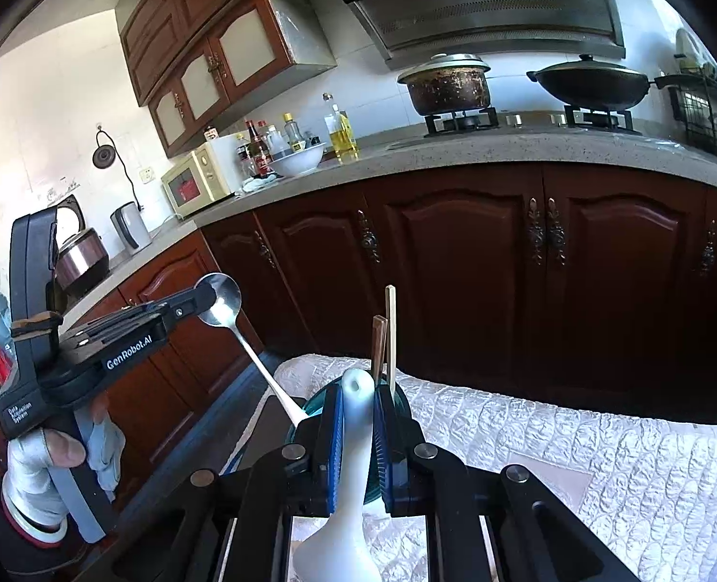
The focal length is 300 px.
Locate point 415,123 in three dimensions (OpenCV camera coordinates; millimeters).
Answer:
(220, -653, 1009)

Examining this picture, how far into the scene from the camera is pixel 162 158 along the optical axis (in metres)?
1.341

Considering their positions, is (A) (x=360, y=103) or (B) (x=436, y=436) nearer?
(B) (x=436, y=436)

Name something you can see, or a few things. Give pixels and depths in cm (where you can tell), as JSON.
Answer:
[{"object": "white quilted cloth", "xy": [565, 458], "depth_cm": 21.0}, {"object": "white ceramic spoon", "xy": [354, 458], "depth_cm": 10.8}, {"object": "teal cup", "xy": [308, 411]}]

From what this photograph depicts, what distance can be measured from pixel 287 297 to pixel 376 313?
14.03 inches

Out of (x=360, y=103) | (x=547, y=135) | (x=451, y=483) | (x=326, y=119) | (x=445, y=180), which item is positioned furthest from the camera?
(x=360, y=103)

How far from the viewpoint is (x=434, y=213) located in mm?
619

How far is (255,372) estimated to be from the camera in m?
1.376

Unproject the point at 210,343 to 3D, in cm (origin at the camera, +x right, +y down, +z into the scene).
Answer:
(-64.2, 21.6, 115.9)

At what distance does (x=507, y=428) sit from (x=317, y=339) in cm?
92.2

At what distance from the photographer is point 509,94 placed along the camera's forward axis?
2.522 feet

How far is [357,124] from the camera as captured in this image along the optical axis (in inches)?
44.02

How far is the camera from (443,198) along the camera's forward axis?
59.0 cm

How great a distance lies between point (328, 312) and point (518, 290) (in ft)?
2.004

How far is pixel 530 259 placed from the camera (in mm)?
553

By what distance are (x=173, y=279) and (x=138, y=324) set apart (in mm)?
1071

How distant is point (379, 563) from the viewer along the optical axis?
0.671ft

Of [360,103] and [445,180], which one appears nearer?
[445,180]
